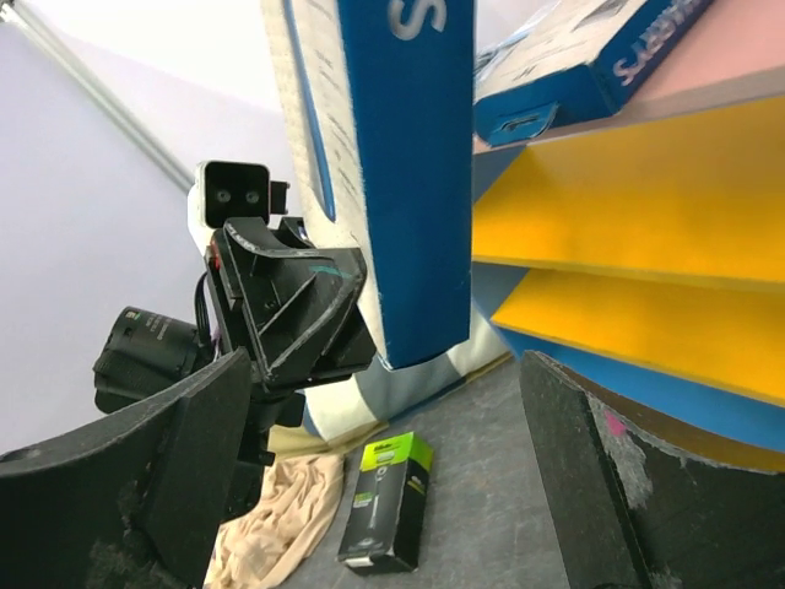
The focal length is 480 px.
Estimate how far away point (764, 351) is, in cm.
38.5
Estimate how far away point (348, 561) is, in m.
0.631
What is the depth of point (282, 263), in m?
0.245
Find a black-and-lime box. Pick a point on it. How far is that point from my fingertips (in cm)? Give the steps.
Where the fingertips would meet: pixel (384, 363), depth ≈ 14.9 cm
Black-and-lime box: pixel (380, 542), depth ≈ 61.5 cm
Ahead = object depth - fingertip depth = 61.5 - 14.9 = 46.6 cm
Right of the fingertips ≈ -1.1 cm
Down from the fingertips ≈ 29.8 cm
Total distance = √(ahead² + right² + down²) = √(46.6² + (-1.1)² + 29.8²) = 55.3 cm
